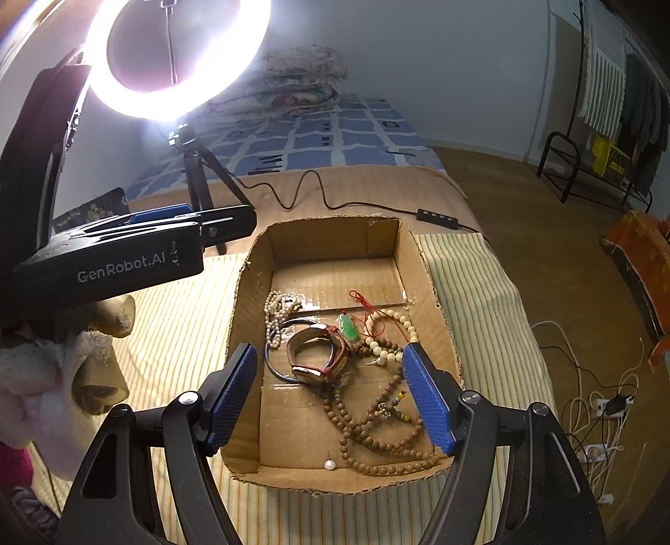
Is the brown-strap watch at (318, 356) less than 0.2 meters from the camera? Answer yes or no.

no

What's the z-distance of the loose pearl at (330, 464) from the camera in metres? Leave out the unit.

0.173

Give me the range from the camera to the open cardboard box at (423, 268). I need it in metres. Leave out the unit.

0.237

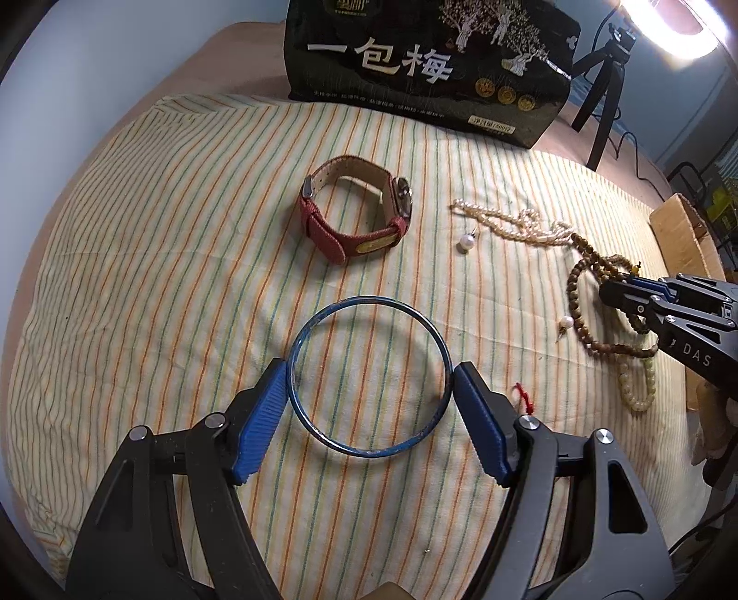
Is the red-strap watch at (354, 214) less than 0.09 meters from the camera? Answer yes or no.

no

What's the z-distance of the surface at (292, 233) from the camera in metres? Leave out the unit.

0.145

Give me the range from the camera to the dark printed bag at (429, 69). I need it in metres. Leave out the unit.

0.167

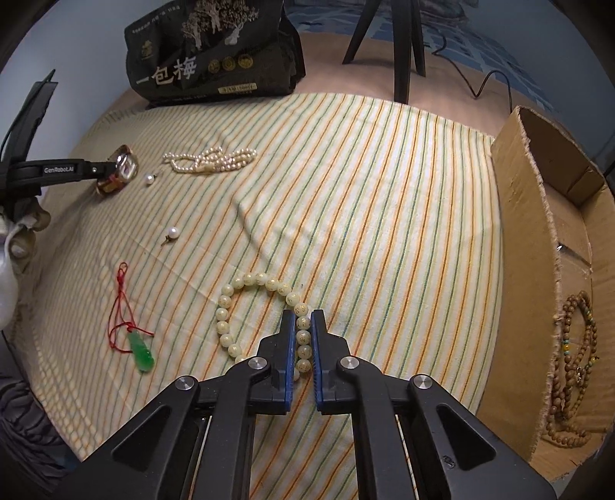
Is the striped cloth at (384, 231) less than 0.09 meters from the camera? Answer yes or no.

no

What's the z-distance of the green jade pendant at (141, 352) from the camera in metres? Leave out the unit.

0.125

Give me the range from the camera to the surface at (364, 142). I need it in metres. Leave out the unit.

0.171

